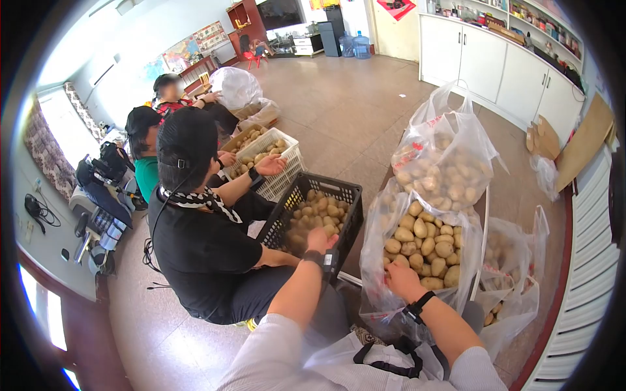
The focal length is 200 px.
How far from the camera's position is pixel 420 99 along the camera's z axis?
2023 mm

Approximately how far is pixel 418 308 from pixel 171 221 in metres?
0.670

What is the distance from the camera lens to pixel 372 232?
2.284 feet

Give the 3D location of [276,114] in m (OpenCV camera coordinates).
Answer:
(-0.449, -0.871, 1.901)

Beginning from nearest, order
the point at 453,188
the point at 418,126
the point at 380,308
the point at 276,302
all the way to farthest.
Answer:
the point at 276,302
the point at 380,308
the point at 453,188
the point at 418,126

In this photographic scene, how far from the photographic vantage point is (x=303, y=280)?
45.0 centimetres

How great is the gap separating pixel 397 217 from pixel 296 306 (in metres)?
0.468

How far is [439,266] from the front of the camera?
0.572 m

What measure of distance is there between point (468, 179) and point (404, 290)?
1.927 feet

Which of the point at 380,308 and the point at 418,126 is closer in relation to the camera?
the point at 380,308

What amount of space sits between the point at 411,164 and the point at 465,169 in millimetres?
257

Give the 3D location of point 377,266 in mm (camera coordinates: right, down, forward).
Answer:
(175, 208, 572)

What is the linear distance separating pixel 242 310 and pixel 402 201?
74.1 centimetres

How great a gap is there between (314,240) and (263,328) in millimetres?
319

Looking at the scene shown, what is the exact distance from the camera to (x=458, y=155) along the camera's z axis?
2.365 ft

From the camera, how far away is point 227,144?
162.4 cm

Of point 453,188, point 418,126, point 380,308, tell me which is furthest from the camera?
point 418,126

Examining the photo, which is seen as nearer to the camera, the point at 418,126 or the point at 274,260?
the point at 274,260

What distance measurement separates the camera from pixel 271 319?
35.4cm

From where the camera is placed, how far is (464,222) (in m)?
0.561

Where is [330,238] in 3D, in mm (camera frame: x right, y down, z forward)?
(36, 138, 682)

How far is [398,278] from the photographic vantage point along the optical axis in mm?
494
